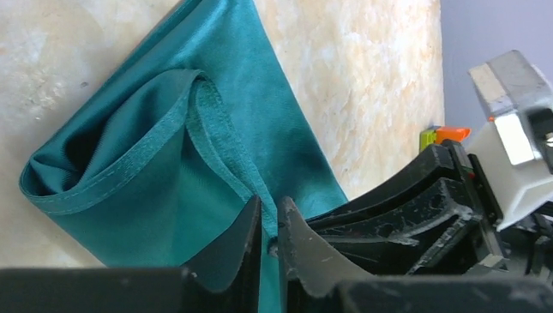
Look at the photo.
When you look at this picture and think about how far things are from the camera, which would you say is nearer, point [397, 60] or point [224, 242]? point [224, 242]
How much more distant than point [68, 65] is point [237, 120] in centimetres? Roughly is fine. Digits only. 8
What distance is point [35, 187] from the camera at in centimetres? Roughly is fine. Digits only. 13
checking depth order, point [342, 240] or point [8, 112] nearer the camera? point [8, 112]
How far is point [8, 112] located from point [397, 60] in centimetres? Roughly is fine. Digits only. 37
